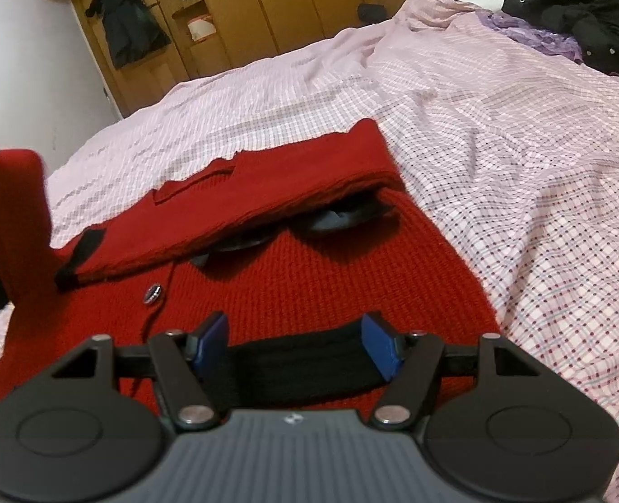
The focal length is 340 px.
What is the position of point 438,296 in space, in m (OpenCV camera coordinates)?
(0.070, 0.025, 0.171)

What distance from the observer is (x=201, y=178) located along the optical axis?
1.321 feet

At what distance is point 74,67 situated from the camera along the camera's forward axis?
2.389 metres

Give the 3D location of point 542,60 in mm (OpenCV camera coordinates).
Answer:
(400, -319, 398)

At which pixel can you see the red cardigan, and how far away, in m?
(313, 275), 0.219 m

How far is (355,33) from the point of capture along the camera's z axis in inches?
46.67

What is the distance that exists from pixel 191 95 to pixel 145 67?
2516 mm

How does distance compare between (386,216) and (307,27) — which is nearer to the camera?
(386,216)

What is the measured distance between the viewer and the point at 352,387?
5.45 inches

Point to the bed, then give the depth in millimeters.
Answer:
(516,139), 282 millimeters

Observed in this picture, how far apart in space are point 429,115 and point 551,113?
6.29 inches

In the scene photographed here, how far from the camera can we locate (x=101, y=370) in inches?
2.68

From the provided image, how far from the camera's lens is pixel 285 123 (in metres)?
0.504

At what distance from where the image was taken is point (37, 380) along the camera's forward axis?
0.178 feet

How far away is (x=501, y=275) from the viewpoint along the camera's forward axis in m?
0.165

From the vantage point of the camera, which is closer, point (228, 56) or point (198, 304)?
point (198, 304)

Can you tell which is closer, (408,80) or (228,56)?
(408,80)

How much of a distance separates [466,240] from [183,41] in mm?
3456

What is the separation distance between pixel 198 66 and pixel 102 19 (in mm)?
1334
